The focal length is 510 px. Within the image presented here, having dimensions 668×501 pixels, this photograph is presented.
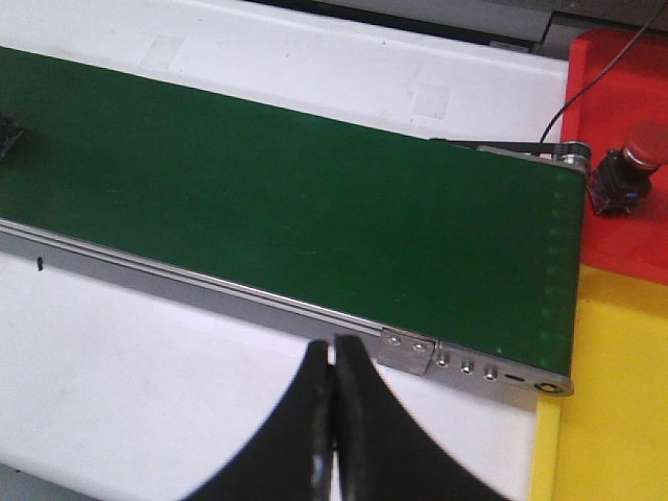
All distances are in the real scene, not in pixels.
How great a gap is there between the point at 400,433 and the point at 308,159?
311mm

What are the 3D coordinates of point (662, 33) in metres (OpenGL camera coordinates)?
(0.295, 0.182, -0.460)

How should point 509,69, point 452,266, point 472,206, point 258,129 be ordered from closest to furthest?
point 452,266, point 472,206, point 258,129, point 509,69

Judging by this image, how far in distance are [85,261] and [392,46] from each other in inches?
14.00

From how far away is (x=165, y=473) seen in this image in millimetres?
337

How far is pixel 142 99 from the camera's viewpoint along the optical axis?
1.321ft

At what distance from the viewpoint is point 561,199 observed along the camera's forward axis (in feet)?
1.153

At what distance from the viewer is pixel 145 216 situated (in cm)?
35.1

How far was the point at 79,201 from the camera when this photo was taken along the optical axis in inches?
14.03

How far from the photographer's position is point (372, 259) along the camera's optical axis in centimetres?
33.3

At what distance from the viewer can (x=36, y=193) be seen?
0.360m

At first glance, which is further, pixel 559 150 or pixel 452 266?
pixel 559 150

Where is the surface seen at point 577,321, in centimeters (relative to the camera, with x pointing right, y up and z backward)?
(18.1, -6.1, -38.0)

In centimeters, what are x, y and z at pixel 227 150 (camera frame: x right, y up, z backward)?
(-7.6, 6.4, -37.8)

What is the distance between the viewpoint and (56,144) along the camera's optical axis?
38.3cm

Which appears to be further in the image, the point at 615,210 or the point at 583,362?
the point at 615,210

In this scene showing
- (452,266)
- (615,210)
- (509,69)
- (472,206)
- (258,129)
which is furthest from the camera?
(509,69)

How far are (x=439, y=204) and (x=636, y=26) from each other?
0.915ft

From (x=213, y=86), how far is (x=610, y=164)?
1.181 ft

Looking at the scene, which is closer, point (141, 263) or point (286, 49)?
point (141, 263)

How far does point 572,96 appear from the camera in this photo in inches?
17.74

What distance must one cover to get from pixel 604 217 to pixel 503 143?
0.371 feet

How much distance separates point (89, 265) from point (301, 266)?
18.3 cm
